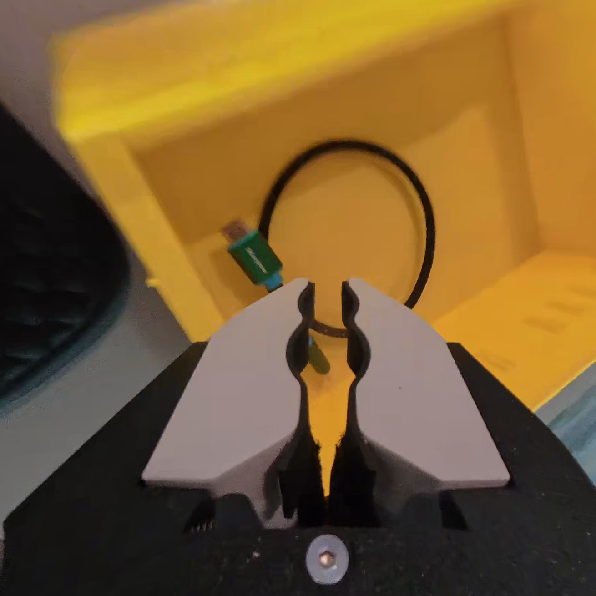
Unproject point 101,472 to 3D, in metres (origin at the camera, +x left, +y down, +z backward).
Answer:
(0.034, 0.031, -0.068)

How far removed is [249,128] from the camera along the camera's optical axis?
0.21 m

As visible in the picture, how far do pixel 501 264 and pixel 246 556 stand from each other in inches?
12.02

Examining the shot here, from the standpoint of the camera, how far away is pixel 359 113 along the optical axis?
8.88 inches

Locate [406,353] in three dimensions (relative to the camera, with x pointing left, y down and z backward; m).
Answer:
(-0.028, 0.014, -0.089)

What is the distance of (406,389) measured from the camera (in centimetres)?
7.9

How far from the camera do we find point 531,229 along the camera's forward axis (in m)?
0.29

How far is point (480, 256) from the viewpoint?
281mm

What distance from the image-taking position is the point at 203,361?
0.09 m

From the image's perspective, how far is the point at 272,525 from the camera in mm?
225

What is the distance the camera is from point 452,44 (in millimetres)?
236

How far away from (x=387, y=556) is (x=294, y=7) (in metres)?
0.15

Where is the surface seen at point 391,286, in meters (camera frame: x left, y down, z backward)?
(-0.069, -0.008, -0.259)

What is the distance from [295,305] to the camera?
4.32 inches
